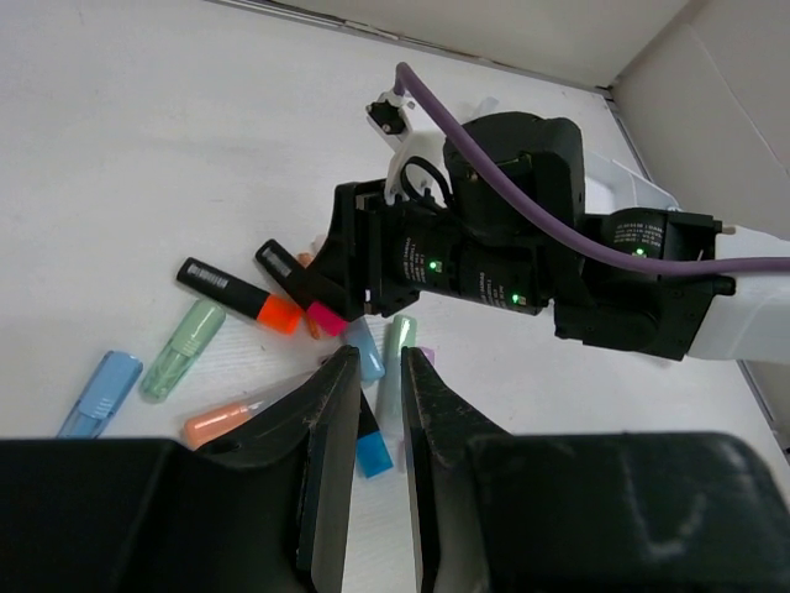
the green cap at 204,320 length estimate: 8.4 cm.
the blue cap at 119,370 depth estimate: 33.9 cm.
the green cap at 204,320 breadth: 2.4 cm.
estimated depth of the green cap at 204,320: 37.9 cm.
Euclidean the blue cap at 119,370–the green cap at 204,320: 6.9 cm.
